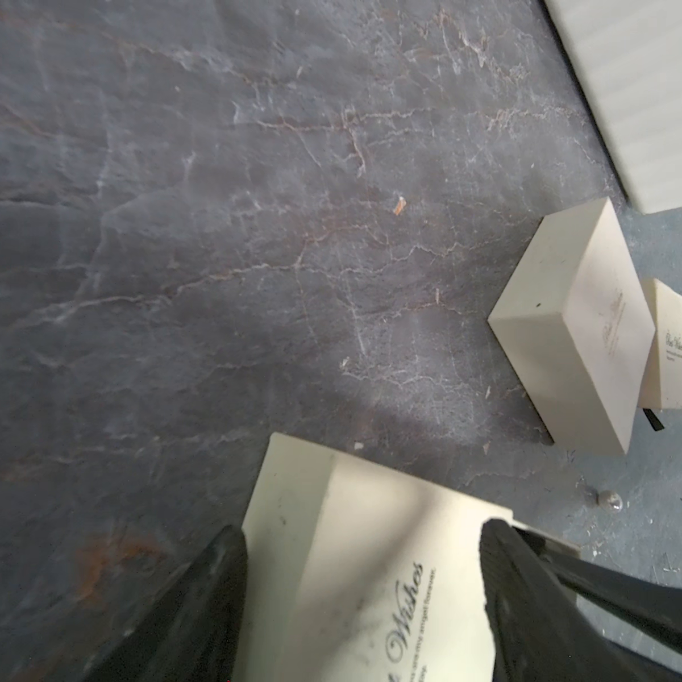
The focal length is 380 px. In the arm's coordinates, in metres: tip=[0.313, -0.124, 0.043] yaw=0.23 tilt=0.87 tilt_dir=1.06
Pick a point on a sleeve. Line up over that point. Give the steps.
Sleeve: at (343, 490)
Where the gripper would land: (361, 546)
Error right in the image ≈ -0.009 m
Error up in the image ≈ 0.014 m
Image right, in the arm's axes = (cos(yaw), sin(yaw)) = (cos(0.23), sin(0.23)) = (0.974, 0.228)
Image up, in the arm's axes = (-sin(yaw), cos(yaw)) = (-0.228, 0.974)
Move = error right × image right + error up × image up = -0.009 × (0.974, 0.228) + 0.014 × (-0.228, 0.974) = (-0.012, 0.012) m
New position = tip + move = (0.313, -0.124) + (-0.012, 0.012) = (0.301, -0.112) m
Length of the move = √((-0.012)² + 0.012²) = 0.017 m
Lined up before moving (within 0.02 m)? 0.017 < 0.02, so yes
